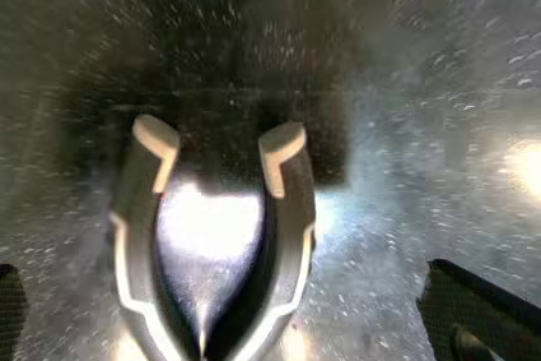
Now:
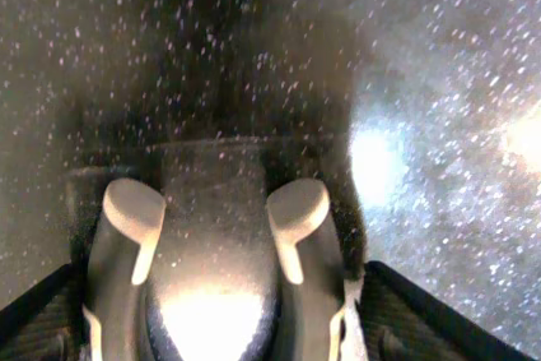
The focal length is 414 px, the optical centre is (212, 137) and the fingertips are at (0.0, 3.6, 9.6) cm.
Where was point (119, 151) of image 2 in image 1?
[152, 93]
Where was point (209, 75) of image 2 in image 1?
[227, 38]
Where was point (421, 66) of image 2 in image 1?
[386, 44]
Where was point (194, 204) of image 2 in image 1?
[207, 140]
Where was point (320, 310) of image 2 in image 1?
[295, 218]
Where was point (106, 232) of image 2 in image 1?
[133, 154]
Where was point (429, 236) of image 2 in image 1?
[388, 181]
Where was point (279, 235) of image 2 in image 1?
[266, 157]
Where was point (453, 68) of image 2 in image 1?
[409, 46]
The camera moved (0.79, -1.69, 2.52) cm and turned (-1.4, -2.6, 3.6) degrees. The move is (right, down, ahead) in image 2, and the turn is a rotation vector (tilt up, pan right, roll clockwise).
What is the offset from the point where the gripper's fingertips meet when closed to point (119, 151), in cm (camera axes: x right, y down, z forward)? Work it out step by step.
Same point in image 1: (152, 93)
Lens distortion: small
Without the rotation = (152, 93) rotated by (1.4, 2.6, -3.6) degrees = (168, 86)
Shift in y = 86 - 151 = -65 px
Pixels from centre = 86 - 137 = -51 px
Depth = (focal length * move down - pixels from centre * move ahead) / shift = (414 * (-1.69) - (-51) * 2.52) / (-65) = (-699.66 - (-128.52)) / (-65) = -571.14 / (-65) = 8.8 cm
Right of the camera = (x - centre x) * depth / focal length = (119 - 212) * 8.8 / 414 = -2.0 cm
Down from the camera = (y - centre y) * depth / focal length = (151 - 137) * 8.8 / 414 = 0.3 cm
Offset = (right, down, depth) - fingertips = (-2.0, 0.3, 8.8) - (0.0, 3.6, 9.6) = (-2.0, -3.3, -0.8) cm
If I closed now, would that point be between the fingertips? no
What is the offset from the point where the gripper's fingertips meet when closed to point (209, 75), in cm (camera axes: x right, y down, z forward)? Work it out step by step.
Same point in image 1: (227, 38)
Lens distortion: small
Without the rotation = (227, 38) rotated by (1.4, 2.6, -3.6) degrees = (239, 26)
Shift in y = 26 - 75 = -49 px
Pixels from centre = 26 - 137 = -111 px
Depth = (focal length * move down - pixels from centre * move ahead) / shift = (414 * (-1.69) - (-111) * 2.52) / (-49) = (-699.66 - (-279.72)) / (-49) = -419.94 / (-49) = 8.6 cm
Right of the camera = (x - centre x) * depth / focal length = (209 - 212) * 8.6 / 414 = -0.1 cm
Down from the camera = (y - centre y) * depth / focal length = (75 - 137) * 8.6 / 414 = -1.3 cm
Offset = (right, down, depth) - fingertips = (-0.1, -1.3, 8.6) - (0.0, 3.6, 9.6) = (-0.1, -4.9, -1.0) cm
If I closed now, would that point be between the fingertips? no
